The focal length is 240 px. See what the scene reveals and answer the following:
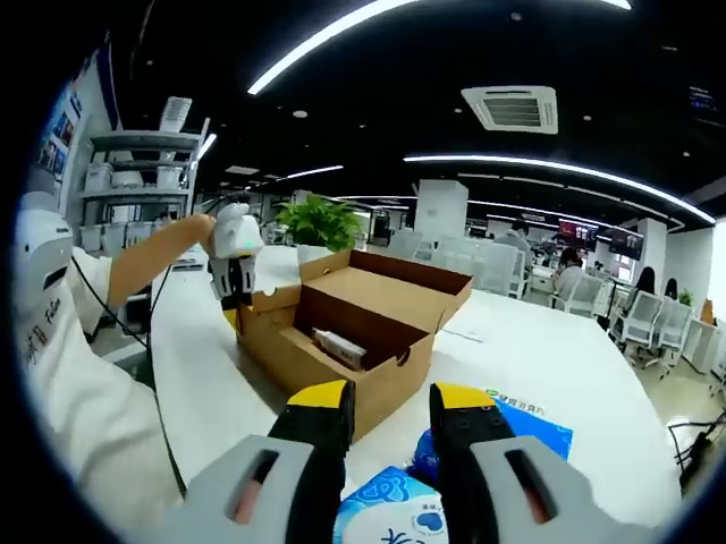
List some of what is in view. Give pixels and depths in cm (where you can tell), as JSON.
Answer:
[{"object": "white table", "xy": [545, 351], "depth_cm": 45.6}, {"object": "box", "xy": [363, 374]}]

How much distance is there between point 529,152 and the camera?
2.77 metres

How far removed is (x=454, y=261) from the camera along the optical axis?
1.26 meters

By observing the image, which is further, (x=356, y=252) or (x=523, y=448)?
(x=356, y=252)

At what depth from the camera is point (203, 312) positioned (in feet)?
1.45

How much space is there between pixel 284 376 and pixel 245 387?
0.212 feet

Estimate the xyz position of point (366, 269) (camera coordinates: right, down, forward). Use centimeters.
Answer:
(-3.5, -1.5, 54.9)

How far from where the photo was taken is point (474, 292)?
104.7cm

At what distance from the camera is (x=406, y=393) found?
0.922ft

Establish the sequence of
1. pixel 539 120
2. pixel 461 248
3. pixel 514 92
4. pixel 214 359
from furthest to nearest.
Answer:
pixel 539 120 > pixel 514 92 > pixel 461 248 > pixel 214 359

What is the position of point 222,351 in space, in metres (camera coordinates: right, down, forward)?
(-0.266, 0.127, 0.320)

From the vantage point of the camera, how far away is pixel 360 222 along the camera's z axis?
3.196 feet

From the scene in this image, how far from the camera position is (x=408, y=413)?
0.27 m

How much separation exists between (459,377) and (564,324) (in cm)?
61.3

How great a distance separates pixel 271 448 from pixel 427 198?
584.7 cm

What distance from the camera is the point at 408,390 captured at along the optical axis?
283mm

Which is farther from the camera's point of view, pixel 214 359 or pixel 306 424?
pixel 214 359

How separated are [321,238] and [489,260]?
82.8cm
